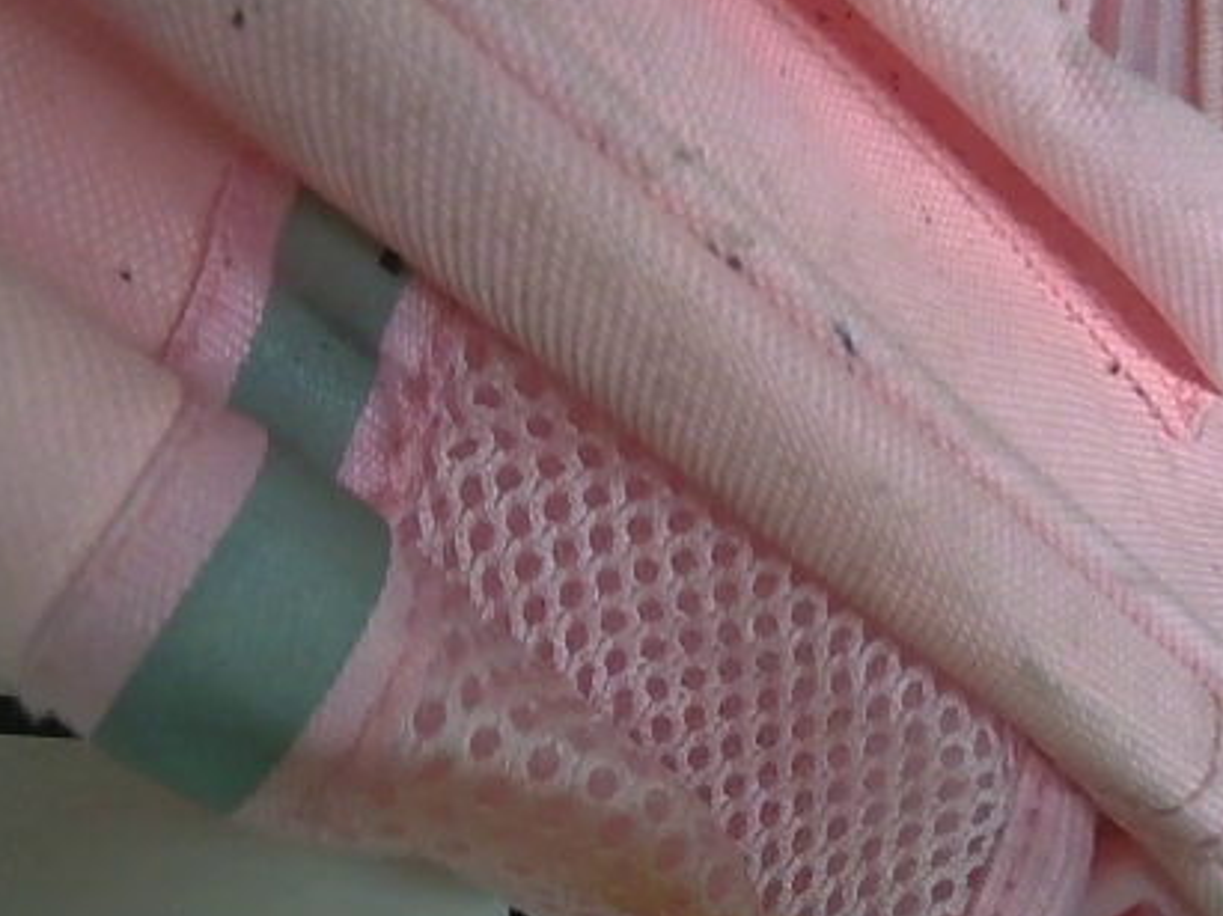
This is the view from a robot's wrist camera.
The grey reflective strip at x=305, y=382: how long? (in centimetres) about 1.4 centimeters
